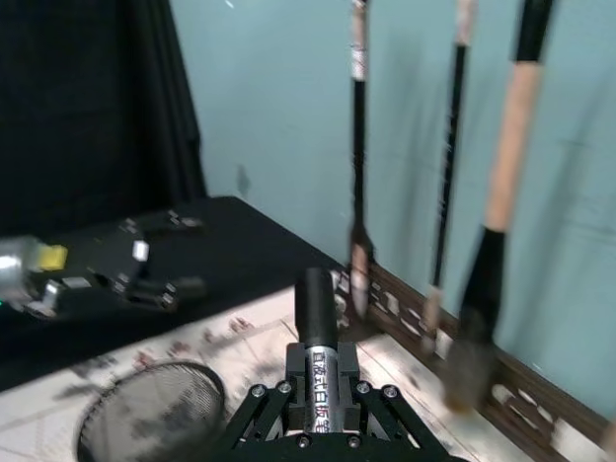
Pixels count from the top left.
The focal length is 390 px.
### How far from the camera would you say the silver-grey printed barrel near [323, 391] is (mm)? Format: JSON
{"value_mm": 148}

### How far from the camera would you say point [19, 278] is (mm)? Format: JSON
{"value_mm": 331}

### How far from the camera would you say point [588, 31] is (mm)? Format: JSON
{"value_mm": 267}

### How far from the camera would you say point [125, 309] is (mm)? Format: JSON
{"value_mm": 502}

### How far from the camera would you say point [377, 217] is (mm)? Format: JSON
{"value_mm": 501}

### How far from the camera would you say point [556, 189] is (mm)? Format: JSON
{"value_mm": 309}

